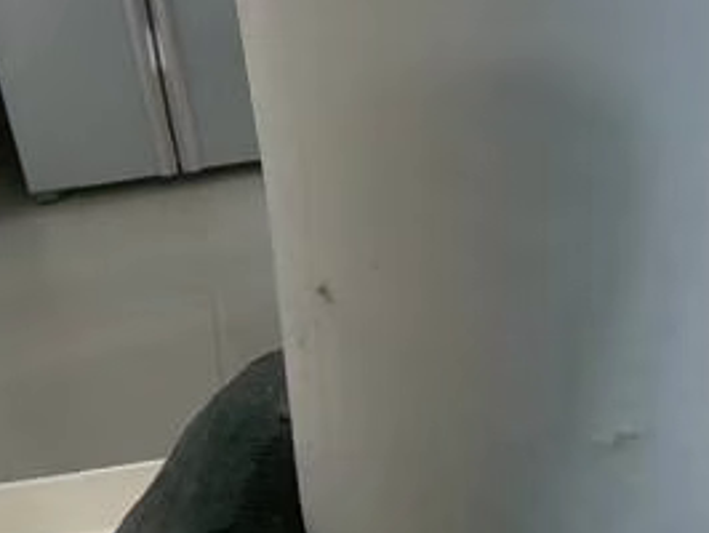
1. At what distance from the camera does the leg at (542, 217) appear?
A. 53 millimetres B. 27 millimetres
A
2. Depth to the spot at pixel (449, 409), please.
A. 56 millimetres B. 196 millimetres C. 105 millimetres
A
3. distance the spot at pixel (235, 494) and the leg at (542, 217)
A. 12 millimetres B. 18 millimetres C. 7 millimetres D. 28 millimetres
D
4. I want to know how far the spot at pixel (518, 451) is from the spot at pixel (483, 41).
21 millimetres
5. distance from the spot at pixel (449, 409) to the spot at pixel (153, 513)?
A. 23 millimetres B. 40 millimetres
A
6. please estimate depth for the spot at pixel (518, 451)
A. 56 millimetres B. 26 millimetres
A
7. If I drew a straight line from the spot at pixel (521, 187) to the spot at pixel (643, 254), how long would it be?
7 millimetres
